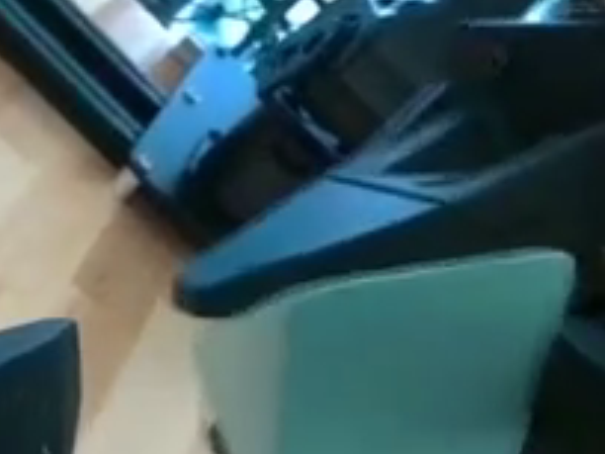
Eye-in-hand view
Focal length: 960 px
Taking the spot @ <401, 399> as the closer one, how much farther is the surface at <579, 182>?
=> 2.3 cm.
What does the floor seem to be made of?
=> The floor seems to be made of wood or a wood-look laminate.
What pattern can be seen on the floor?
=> The floor has a pattern of planks in lighter and darker shades of tan.
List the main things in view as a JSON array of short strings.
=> ["pale green panel", "dark object with a rounded end", "blue-grey plate", "light brown floor", "dark gripper finger or jaw at the left edge"]
